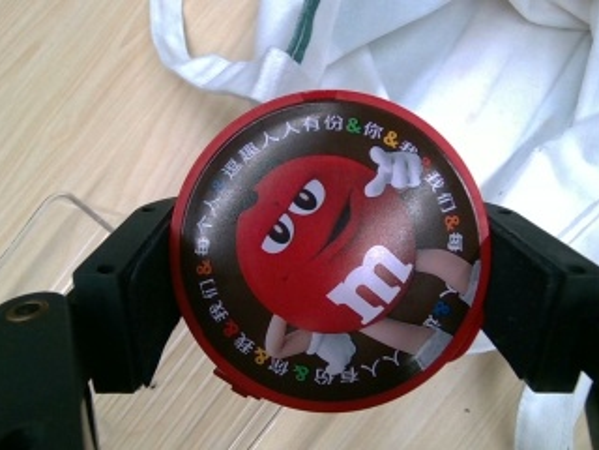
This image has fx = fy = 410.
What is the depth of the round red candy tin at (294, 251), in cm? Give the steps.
True size ≈ 6.3 cm
Edge pixels: (173, 251), (487, 251)
Size in the image = 487 - 173 = 314 px
Depth = focal length · true size / size in the image = 410 · 6.3 / 314 = 8.2 cm
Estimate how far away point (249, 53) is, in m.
0.286
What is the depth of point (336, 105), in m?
0.074
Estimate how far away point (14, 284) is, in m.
0.283
